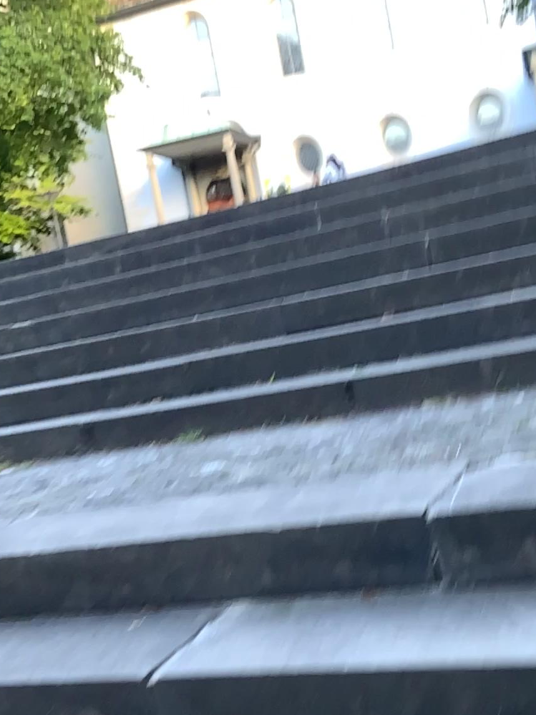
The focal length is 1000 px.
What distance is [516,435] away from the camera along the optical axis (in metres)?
2.60

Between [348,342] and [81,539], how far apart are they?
1795 millimetres

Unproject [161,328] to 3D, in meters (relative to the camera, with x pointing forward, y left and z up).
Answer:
(4.68, 0.50, 0.13)

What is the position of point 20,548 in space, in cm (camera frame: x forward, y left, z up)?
(229, 56, -43)

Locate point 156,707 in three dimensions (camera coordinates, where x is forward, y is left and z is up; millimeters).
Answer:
(1637, 182, -572)

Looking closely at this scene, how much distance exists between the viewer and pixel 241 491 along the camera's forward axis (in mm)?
2465

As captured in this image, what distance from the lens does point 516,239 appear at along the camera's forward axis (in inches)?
163

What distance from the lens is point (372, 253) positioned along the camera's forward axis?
4.62 metres

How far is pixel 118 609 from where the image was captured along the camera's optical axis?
2.06 metres

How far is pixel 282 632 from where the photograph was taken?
1785 mm

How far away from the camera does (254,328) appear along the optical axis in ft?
14.2

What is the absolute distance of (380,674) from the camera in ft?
5.02

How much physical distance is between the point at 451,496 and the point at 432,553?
0.45 ft

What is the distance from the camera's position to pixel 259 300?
14.9 feet
